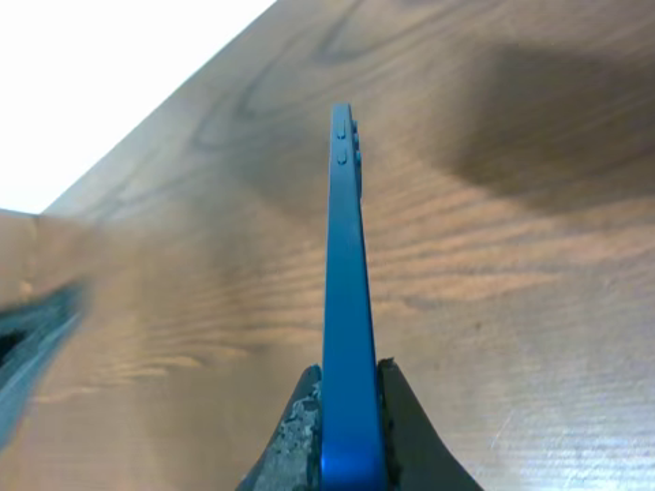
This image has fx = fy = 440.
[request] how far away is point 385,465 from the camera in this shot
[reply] 2.5 in
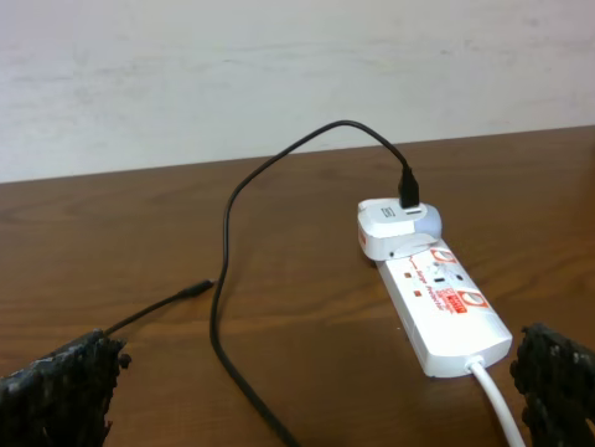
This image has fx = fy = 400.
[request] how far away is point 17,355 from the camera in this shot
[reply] 12.5 in
